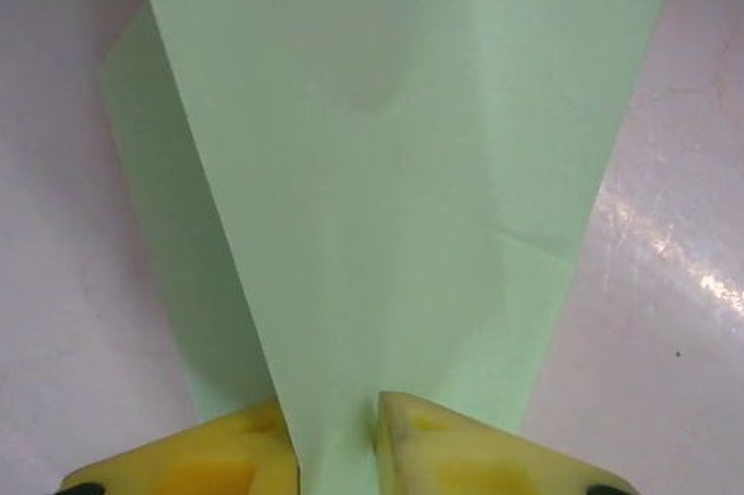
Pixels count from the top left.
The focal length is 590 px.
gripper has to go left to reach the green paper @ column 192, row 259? Yes
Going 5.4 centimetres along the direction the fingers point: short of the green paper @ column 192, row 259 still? No
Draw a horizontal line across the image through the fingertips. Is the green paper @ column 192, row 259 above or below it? Above
